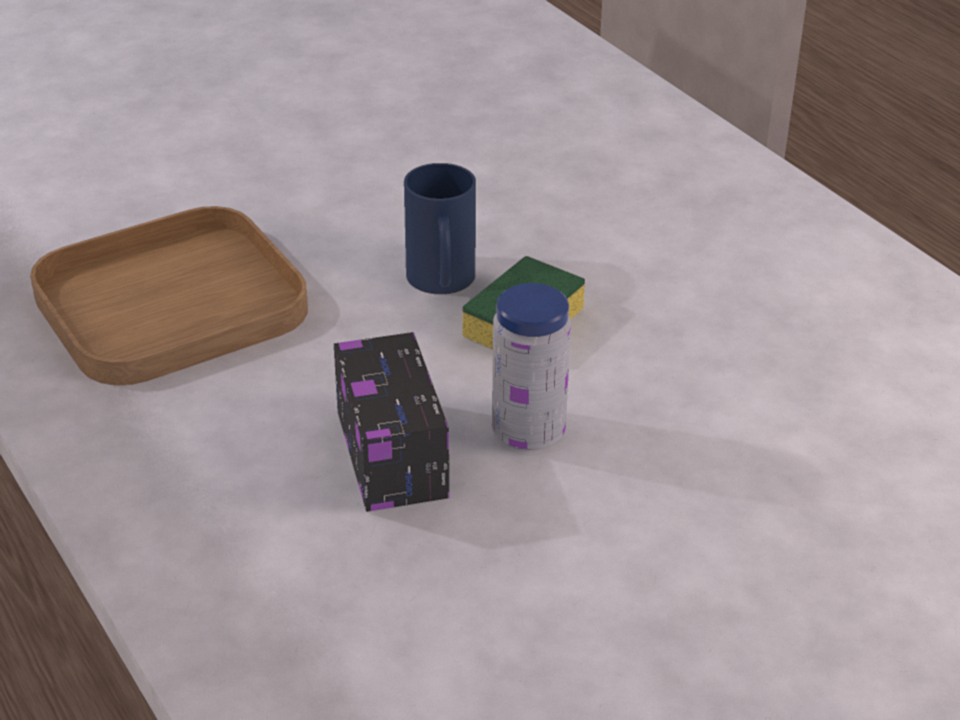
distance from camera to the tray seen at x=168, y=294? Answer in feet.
About 5.1 ft.
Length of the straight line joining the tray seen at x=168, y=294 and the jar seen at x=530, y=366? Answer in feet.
About 1.4 ft.
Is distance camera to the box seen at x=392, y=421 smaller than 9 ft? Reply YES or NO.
YES.
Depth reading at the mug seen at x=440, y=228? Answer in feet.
About 4.9 ft.
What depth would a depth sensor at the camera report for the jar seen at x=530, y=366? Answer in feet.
About 4.4 ft.
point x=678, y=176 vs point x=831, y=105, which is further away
Point x=831, y=105.
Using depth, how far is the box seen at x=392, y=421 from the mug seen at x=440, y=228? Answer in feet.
About 0.9 ft.
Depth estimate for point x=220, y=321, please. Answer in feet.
About 5.0 ft.
